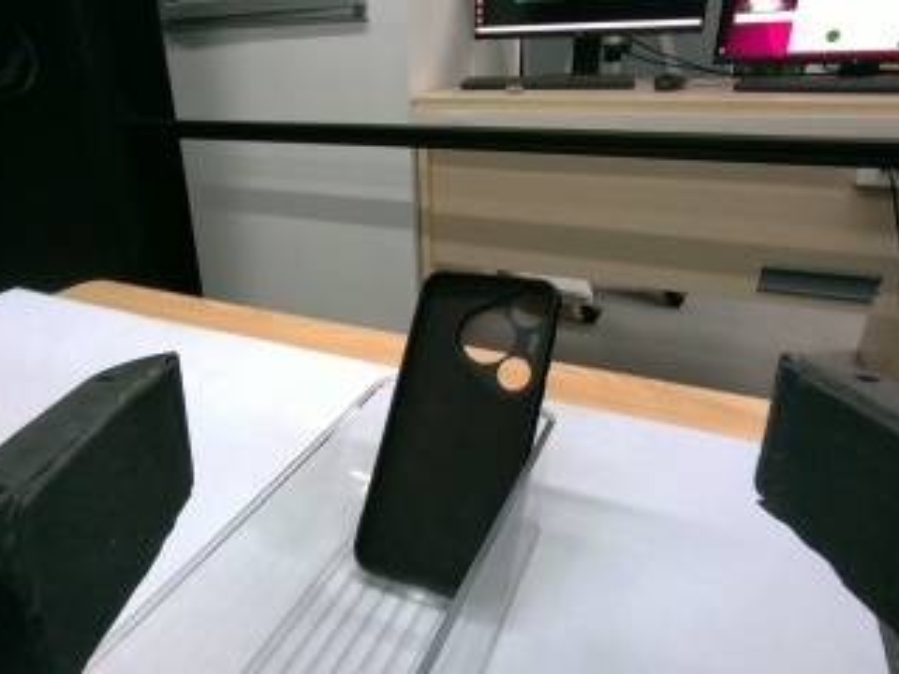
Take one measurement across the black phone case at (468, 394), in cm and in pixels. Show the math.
Real size ≈ 16.1 cm
Edges: (419, 584), (499, 280)
Size in the image = √((499 - 419)² + (584 - 280)²) = 314 px
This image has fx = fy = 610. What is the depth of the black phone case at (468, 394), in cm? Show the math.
Distance from the camera = focal length · real size / size in the image = 610 · 16.1 / 314 = 31.3 cm
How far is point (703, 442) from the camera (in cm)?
39.6
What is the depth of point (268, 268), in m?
1.872
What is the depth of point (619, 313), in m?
2.086
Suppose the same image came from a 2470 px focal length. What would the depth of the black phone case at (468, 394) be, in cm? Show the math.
Distance from the camera = focal length · real size / size in the image = 2470 · 16.1 / 314 = 126.6 cm
